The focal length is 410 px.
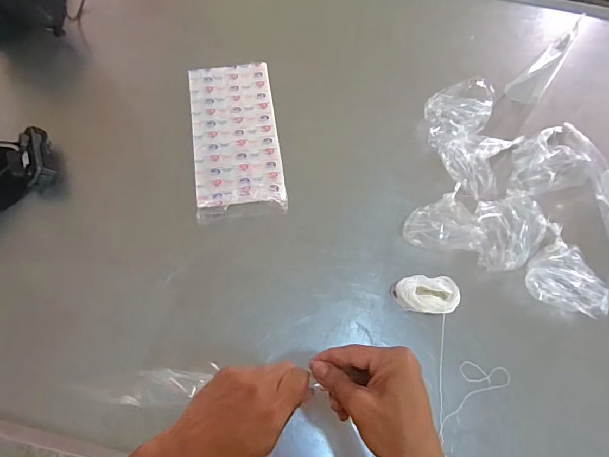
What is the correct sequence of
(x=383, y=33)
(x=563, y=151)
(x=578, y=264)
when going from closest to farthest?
1. (x=578, y=264)
2. (x=563, y=151)
3. (x=383, y=33)

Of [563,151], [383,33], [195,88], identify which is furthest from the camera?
[383,33]

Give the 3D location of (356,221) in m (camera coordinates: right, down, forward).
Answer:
(0.092, -0.012, 0.727)

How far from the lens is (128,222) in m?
0.685

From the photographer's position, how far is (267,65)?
849mm

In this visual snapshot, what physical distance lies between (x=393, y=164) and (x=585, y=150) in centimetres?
36.0

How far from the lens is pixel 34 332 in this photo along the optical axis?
62.0 cm

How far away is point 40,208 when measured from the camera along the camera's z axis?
0.692m

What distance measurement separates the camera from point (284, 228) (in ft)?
2.292

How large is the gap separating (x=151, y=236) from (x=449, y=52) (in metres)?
0.715

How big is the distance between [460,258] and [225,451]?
508 millimetres

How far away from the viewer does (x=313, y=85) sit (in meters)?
0.838

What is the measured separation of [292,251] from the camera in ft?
2.257

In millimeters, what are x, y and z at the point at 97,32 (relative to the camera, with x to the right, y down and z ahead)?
(-446, -422, 881)

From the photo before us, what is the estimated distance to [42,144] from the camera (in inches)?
27.68

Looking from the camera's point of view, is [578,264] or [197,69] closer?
[578,264]

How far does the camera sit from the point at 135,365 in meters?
0.605

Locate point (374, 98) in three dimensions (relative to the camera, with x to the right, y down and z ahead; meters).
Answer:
(0.144, -0.266, 0.835)

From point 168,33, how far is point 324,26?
338mm

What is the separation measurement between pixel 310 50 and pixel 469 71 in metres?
0.335

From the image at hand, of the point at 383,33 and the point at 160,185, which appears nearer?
the point at 160,185

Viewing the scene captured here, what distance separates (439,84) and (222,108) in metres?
0.443

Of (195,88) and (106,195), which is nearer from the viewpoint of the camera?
(106,195)
